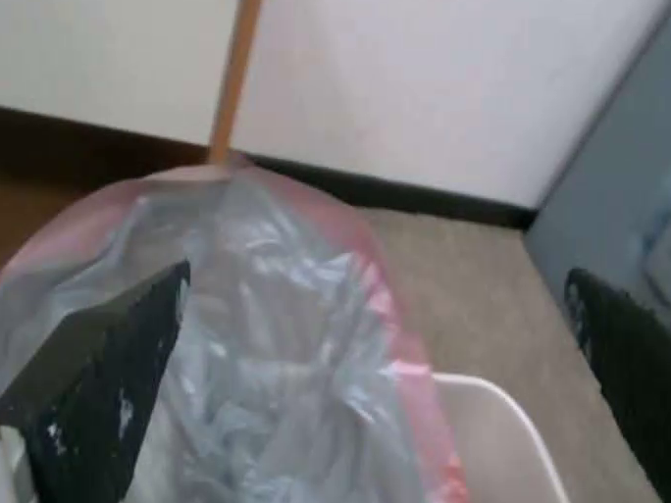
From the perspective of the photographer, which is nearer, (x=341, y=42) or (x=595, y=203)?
(x=341, y=42)

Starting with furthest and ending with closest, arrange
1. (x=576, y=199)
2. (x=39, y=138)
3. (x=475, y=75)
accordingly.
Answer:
(x=576, y=199) > (x=475, y=75) > (x=39, y=138)

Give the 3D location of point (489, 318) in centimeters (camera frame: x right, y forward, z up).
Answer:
(28.5, 88.6, -9.3)

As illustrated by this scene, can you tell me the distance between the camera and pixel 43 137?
60.2 centimetres

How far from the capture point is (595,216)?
97.8 centimetres

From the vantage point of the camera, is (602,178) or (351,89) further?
(602,178)

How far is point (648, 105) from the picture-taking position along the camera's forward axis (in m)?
0.903

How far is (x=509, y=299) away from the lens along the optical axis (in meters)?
0.950

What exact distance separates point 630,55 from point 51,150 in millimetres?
924

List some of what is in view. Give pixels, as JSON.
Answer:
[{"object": "bag", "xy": [282, 394]}]

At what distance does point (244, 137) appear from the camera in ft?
2.385

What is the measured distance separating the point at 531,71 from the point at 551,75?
0.151 ft

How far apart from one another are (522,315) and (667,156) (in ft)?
1.088

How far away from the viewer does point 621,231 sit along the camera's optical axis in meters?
0.927

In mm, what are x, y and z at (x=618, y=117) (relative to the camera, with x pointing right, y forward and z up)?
(563, 950, 200)

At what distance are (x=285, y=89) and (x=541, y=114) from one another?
471 millimetres

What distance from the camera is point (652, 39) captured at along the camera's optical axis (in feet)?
2.788

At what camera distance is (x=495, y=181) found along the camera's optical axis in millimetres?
924
